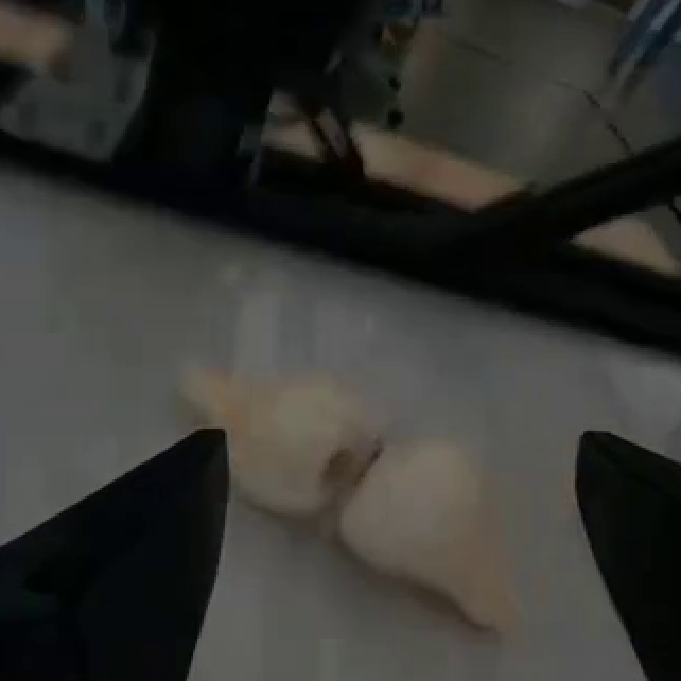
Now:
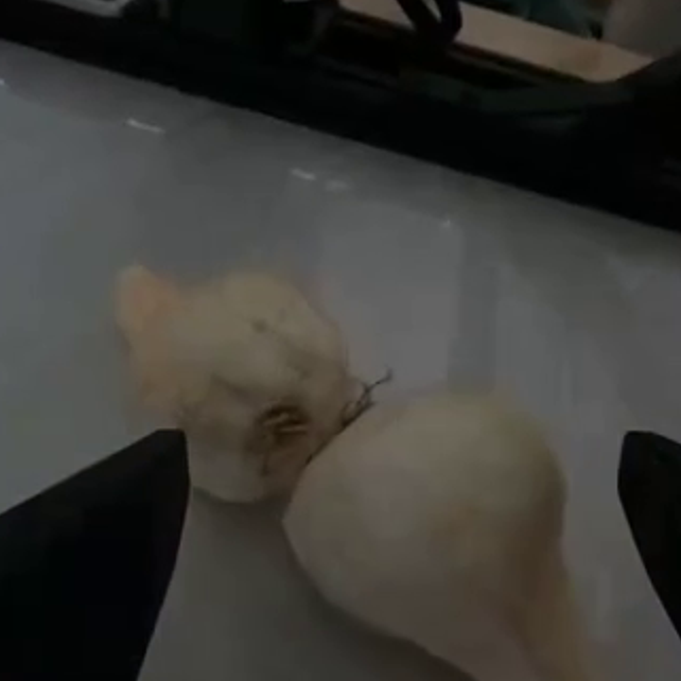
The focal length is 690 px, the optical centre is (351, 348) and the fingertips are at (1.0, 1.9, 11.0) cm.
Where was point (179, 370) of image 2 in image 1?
[282, 438]
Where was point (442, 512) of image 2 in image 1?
[447, 506]
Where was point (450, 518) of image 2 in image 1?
[451, 509]
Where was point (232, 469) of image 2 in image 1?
[312, 497]
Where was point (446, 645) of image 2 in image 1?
[447, 578]
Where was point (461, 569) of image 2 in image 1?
[457, 536]
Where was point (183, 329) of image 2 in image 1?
[277, 417]
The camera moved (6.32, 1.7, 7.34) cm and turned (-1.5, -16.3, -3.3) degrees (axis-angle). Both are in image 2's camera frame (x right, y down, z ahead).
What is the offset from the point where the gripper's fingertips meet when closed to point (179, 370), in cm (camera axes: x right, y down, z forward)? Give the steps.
Match in image 1: (282, 438)
Lens distortion: small
Corrected for the turn = (282, 438) rotated by (1.5, 16.3, 3.3) degrees = (475, 422)
Shift in x = 475 − 179 = 296 px
Pixels from centre = 475 − 351 = 124 px
Depth = (focal length × move right − pixels from centre × move ahead) ÷ shift = (690 × 6.32 − 124 × 7.34) ÷ 296 = (4360.8 − 910.16) ÷ 296 = 3450.64 ÷ 296 = 11.7 cm
Right of the camera = (x − centre x) × depth ÷ focal length = (179 − 351) × 11.7 ÷ 690 = -2.9 cm
Down from the camera = (y − centre y) × depth ÷ focal length = (370 − 348) × 11.7 ÷ 690 = 0.4 cm
Offset = (right, down, depth) − fingertips = (-2.9, 0.4, 11.7) − (1.0, 1.9, 11.0) = (-3.9, -1.5, 0.7) cm
Between the fingers? maybe
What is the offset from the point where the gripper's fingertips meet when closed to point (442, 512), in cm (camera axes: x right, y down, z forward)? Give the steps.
Match in image 1: (447, 506)
Lens distortion: small
Corrected for the turn = (447, 506) rotated by (1.5, 16.3, 3.3) degrees = (650, 511)
Shift in x = 650 − 442 = 208 px
Pixels from centre = 650 − 351 = 299 px
Depth = (focal length × move right − pixels from centre × move ahead) ÷ shift = (690 × 6.32 − 299 × 7.34) ÷ 208 = (4360.8 − 2194.66) ÷ 208 = 2166.14 ÷ 208 = 10.4 cm
Right of the camera = (x − centre x) × depth ÷ focal length = (442 − 351) × 10.4 ÷ 690 = 1.4 cm
Down from the camera = (y − centre y) × depth ÷ focal length = (512 − 348) × 10.4 ÷ 690 = 2.5 cm
Offset = (right, down, depth) − fingertips = (1.4, 2.5, 10.4) − (1.0, 1.9, 11.0) = (0.4, 0.6, -0.6) cm
Between the fingers? yes
